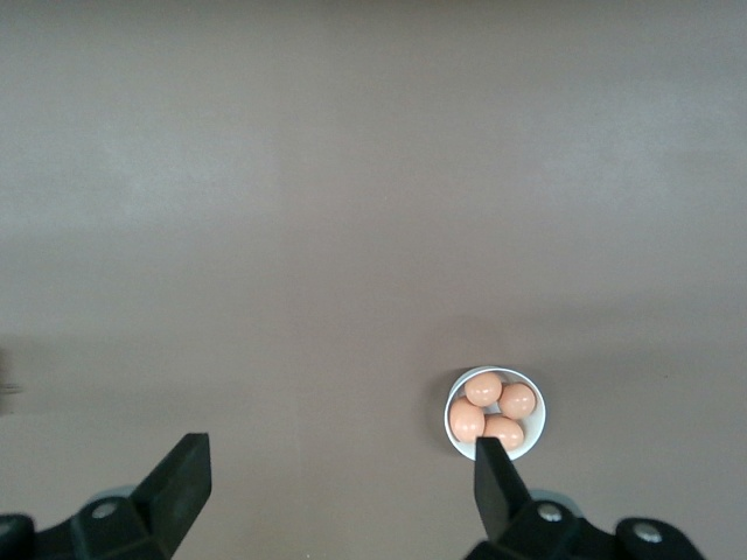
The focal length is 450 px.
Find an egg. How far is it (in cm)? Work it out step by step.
Location: (465, 417)
Edge pixels: (467, 400), (467, 442)
Span in pixels = 442 - 400 = 42 px
Actual span ~ 4.8 cm
Distance from the camera = focal length * actual span / span in pixels = 450 * 4.8 / 42 = 51.4 cm
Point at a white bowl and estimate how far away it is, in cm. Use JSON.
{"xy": [532, 425], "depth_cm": 53.3}
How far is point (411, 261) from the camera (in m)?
0.548
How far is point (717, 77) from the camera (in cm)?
51.9
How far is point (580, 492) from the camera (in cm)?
58.2
